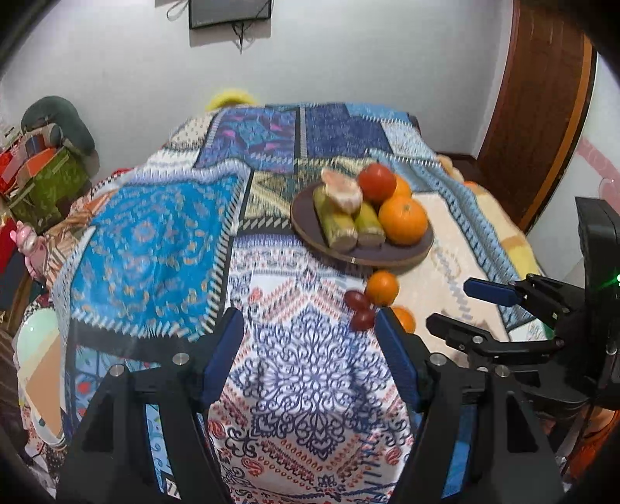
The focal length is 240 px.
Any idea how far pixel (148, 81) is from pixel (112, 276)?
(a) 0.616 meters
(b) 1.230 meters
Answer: b
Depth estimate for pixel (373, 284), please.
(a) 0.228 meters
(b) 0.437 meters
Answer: a
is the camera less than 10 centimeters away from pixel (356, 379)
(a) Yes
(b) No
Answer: b
